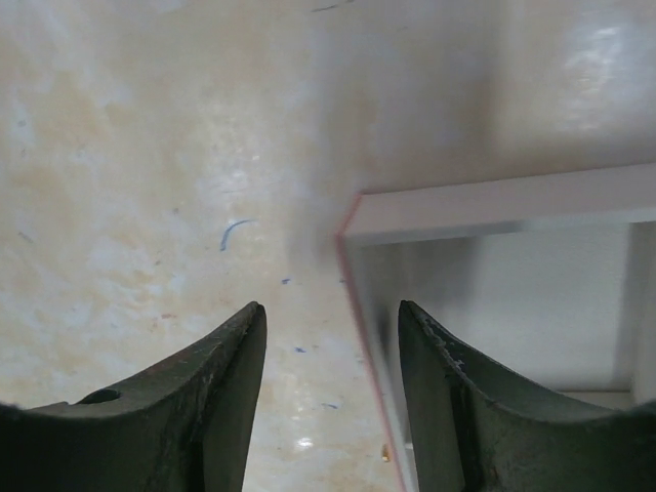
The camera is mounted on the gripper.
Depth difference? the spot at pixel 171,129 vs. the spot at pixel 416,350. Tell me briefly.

About 3.7cm further away.

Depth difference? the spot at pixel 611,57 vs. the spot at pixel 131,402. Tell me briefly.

About 3.8cm further away.

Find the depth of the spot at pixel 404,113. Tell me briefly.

Somewhere near 12.8cm.

